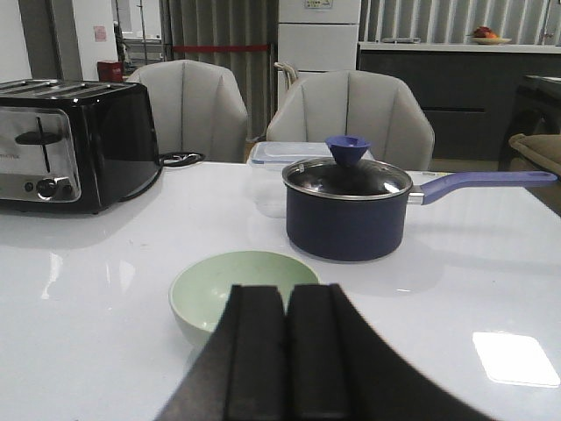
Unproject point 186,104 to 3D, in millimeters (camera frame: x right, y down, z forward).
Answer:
(-330, -345, 1564)

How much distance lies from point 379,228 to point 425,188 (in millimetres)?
104

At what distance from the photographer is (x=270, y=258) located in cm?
45.0

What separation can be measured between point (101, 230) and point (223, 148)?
3.032ft

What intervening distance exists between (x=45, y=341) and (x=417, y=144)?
3.845 ft

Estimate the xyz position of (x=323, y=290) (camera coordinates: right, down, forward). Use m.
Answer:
(0.011, 0.023, 0.109)

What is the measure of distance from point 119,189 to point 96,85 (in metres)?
0.197

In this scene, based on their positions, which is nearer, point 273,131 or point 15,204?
point 15,204

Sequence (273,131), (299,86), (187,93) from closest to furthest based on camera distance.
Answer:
1. (273,131)
2. (299,86)
3. (187,93)

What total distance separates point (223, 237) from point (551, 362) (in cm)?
40.0

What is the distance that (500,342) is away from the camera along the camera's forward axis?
0.413 metres

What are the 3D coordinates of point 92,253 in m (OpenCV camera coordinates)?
(-0.236, 0.067, 0.553)

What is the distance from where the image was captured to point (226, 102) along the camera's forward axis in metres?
1.495

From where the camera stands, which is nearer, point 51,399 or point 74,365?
point 51,399

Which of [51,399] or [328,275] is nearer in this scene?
[51,399]

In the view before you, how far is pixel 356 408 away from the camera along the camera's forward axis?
0.074 m

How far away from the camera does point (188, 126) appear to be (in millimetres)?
1571

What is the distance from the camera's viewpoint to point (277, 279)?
44.6 centimetres

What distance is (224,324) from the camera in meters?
0.095

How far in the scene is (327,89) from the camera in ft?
4.714

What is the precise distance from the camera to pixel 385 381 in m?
0.076

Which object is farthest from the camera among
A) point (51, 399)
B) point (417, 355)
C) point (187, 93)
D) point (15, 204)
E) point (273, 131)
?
point (187, 93)

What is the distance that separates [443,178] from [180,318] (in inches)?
16.05
